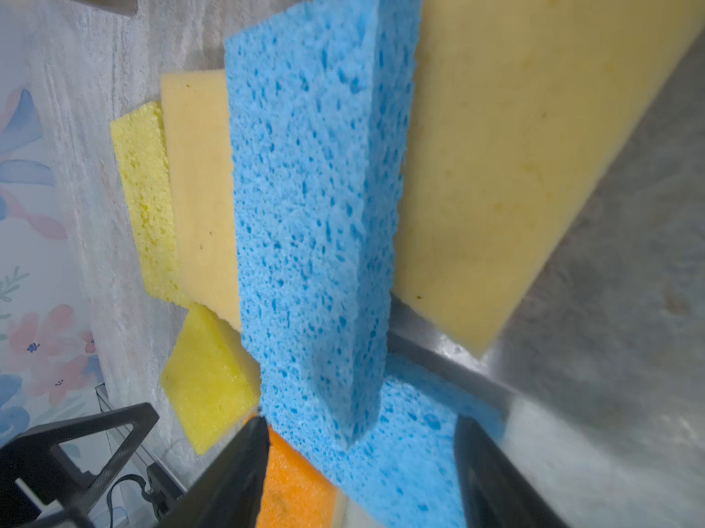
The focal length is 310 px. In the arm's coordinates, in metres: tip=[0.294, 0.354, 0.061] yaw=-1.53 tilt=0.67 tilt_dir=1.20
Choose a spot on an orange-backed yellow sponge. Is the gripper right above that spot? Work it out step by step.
Orange-backed yellow sponge: at (303, 503)
Where the gripper would land: (370, 420)
Error right in the picture ≈ -0.053 m
Error up in the picture ≈ -0.083 m
Picture right, in the arm's axes = (cos(yaw), sin(yaw)) = (cos(-1.53), sin(-1.53)) = (0.041, -0.999)
Picture up, in the arm's axes = (-sin(yaw), cos(yaw)) = (0.999, 0.041)
Move = error right · picture right + error up · picture up = -0.053 · (0.041, -0.999) + (-0.083) · (0.999, 0.041) = (-0.085, 0.050) m
Target = tip + move = (0.294, 0.354) + (-0.085, 0.050) = (0.209, 0.404) m
Length of the move = √((-0.085)² + 0.050²) = 0.099 m
Lined up (within 0.02 m)? 0.099 ≥ 0.02, so no
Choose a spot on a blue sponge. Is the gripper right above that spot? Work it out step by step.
Blue sponge: at (394, 471)
Where the gripper would land: (370, 420)
Error right in the picture ≈ -0.003 m
Error up in the picture ≈ -0.038 m
Picture right, in the arm's axes = (cos(yaw), sin(yaw)) = (cos(-1.53), sin(-1.53)) = (0.041, -0.999)
Picture up, in the arm's axes = (-sin(yaw), cos(yaw)) = (0.999, 0.041)
Move = error right · picture right + error up · picture up = -0.003 · (0.041, -0.999) + (-0.038) · (0.999, 0.041) = (-0.038, 0.001) m
Target = tip + move = (0.294, 0.354) + (-0.038, 0.001) = (0.256, 0.355) m
Length of the move = √((-0.038)² + 0.001²) = 0.038 m
Lined up (within 0.02 m)? 0.038 ≥ 0.02, so no
